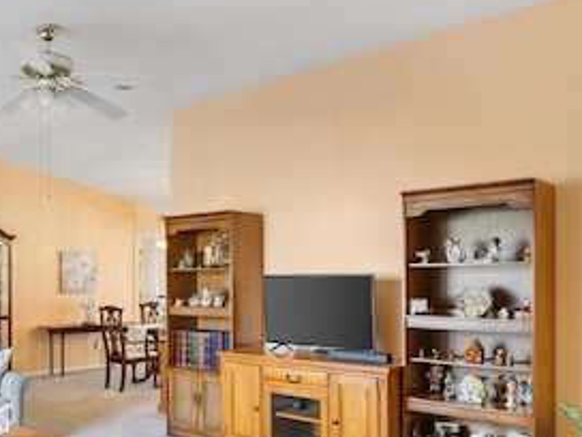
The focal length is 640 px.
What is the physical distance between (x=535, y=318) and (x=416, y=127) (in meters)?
1.47

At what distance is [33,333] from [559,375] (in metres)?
6.68

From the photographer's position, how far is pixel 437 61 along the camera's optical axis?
14.4 ft

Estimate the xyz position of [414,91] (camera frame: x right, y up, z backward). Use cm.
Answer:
(76, 80, -447)

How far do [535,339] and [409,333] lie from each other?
741 millimetres

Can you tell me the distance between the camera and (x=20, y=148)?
7433 mm

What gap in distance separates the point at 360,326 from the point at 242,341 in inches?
45.3

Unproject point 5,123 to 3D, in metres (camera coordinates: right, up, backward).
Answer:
(-2.78, 0.93, -5.99)

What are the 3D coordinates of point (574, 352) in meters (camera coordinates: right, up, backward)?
(1.53, -0.76, -3.76)

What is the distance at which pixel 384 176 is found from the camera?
4.57 meters

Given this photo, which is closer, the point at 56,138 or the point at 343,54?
the point at 343,54

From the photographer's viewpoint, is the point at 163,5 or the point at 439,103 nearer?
the point at 163,5

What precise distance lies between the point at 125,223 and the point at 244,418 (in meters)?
5.82

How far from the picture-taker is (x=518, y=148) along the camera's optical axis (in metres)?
4.06

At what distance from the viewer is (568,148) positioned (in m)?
3.90

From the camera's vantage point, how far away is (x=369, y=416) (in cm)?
391

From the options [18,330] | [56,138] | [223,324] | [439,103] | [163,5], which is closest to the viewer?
[163,5]

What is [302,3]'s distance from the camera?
12.0 ft

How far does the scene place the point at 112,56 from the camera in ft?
13.7

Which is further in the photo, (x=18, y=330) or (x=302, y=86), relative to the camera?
(x=18, y=330)

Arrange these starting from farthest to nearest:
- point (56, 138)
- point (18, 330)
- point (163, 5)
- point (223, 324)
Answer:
point (18, 330) > point (56, 138) > point (223, 324) > point (163, 5)

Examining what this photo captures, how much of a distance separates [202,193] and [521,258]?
2.75m

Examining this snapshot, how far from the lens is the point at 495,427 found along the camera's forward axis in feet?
12.9
